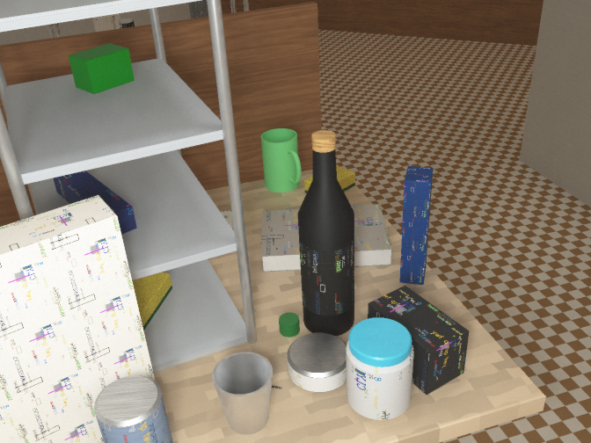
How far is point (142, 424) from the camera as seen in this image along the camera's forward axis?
66.4 centimetres

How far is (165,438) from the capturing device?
0.705 m

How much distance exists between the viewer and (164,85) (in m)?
0.887

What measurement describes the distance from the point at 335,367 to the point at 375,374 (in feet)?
0.288

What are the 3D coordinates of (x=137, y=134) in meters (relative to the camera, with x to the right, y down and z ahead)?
(-0.188, -0.104, 0.743)

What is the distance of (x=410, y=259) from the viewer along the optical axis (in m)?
0.989

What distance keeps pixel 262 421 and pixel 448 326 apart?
0.264 metres

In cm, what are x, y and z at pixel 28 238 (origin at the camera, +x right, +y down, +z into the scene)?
(-25.8, 1.7, 59.9)

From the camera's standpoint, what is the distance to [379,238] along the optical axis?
1.070 metres

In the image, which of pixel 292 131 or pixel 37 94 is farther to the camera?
pixel 292 131

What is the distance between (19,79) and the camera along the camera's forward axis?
1213mm

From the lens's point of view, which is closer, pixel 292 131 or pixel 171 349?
pixel 171 349

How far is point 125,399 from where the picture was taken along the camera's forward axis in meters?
0.683

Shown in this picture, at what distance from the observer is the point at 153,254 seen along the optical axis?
811mm

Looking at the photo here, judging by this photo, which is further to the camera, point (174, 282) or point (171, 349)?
point (174, 282)

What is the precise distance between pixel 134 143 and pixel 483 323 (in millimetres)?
1389

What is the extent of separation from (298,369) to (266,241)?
12.26 inches

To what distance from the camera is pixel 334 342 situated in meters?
0.855

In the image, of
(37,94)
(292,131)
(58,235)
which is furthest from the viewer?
(292,131)

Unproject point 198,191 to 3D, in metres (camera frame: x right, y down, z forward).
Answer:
(-0.148, -0.046, 0.952)

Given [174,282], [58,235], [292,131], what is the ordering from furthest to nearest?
[292,131] → [174,282] → [58,235]

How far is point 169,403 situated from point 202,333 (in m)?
0.125

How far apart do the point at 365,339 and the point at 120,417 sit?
292 mm
